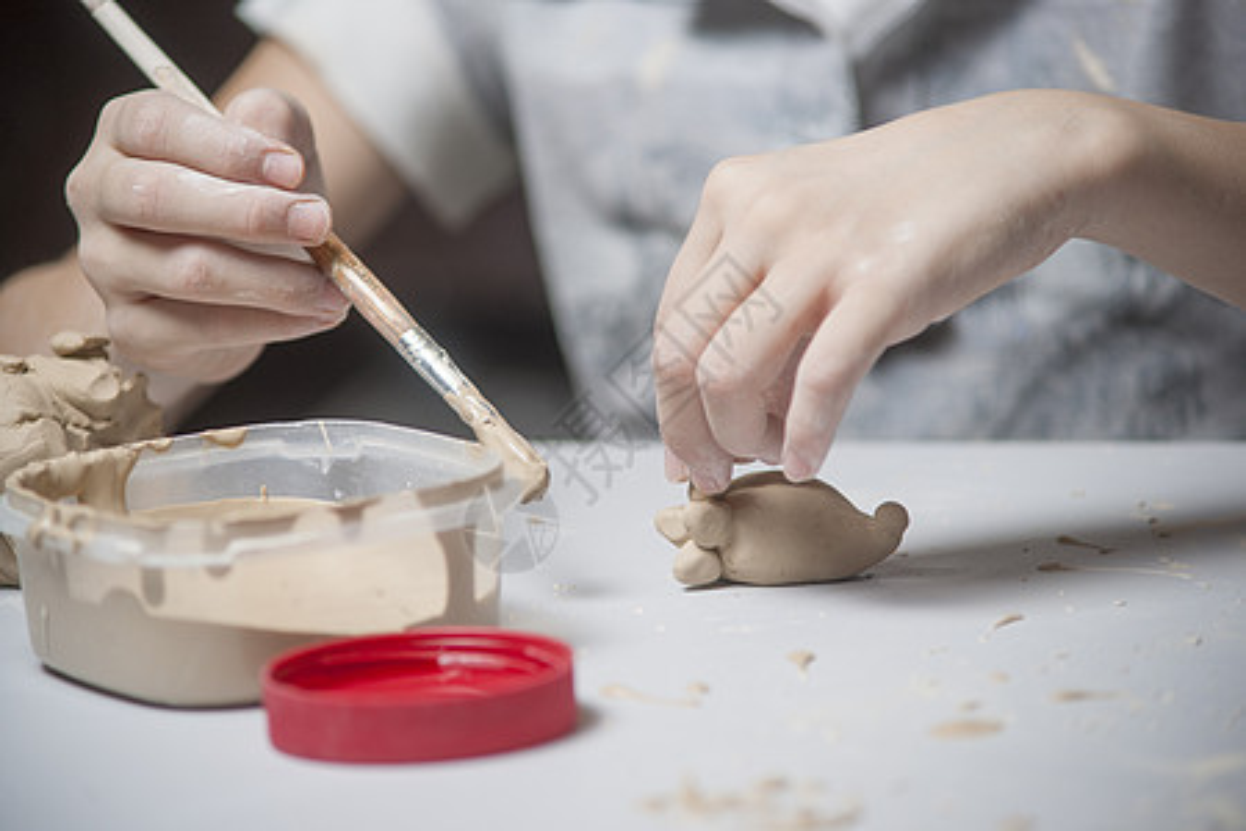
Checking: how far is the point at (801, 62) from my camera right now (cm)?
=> Maybe 100.3 cm.
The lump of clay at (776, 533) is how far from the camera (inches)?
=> About 26.7 in from the camera.
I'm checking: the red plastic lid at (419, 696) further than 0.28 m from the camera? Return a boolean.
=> true
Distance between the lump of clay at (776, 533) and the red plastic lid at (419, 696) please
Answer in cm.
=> Best guess: 15.5 cm.
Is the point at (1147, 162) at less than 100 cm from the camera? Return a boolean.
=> true
